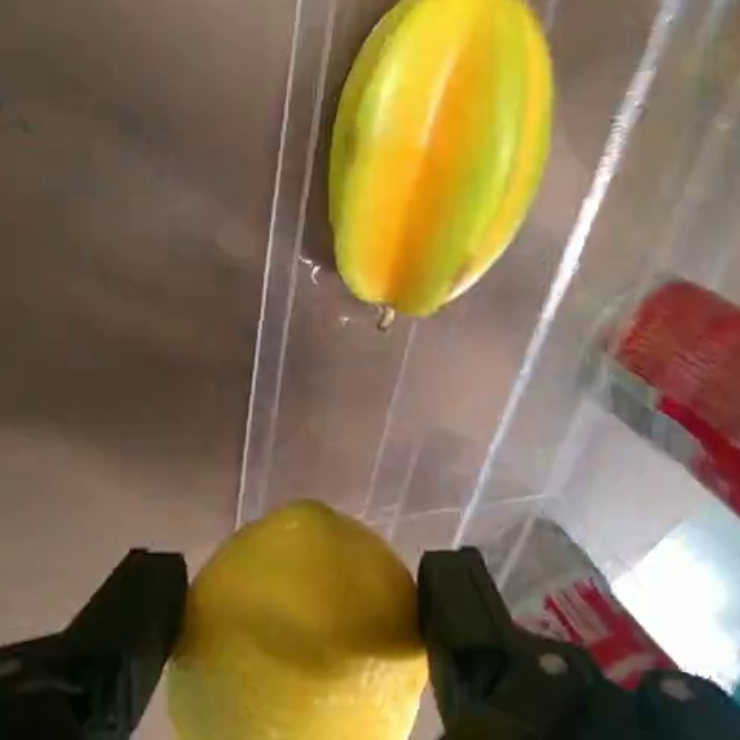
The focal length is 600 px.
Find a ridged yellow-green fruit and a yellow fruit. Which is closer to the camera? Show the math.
Ridged yellow-green fruit: at (443, 119), depth ≈ 16.8 cm
Yellow fruit: at (299, 646), depth ≈ 11.9 cm
Compare the depths: 11.9 < 16.8
Answer: yellow fruit
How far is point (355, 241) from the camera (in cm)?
19.0
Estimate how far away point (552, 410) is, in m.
0.352
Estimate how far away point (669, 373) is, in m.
0.181
